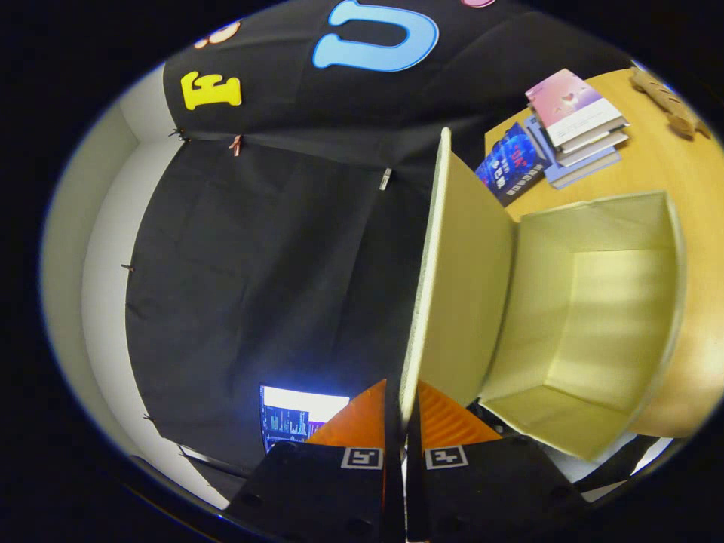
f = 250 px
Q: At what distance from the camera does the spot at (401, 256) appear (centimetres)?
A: ~95.6 centimeters
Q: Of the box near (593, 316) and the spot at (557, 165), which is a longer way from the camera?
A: the spot at (557, 165)
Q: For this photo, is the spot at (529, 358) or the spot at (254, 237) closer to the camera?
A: the spot at (529, 358)
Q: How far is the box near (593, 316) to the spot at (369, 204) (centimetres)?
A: ~87.7 centimeters
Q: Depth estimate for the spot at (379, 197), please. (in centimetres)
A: ~96.6 centimeters
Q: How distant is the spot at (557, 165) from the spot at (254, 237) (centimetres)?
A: ~98.3 centimeters
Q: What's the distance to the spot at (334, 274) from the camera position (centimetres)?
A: ~92.8 centimeters
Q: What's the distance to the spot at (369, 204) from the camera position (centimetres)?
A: ~96.2 centimeters
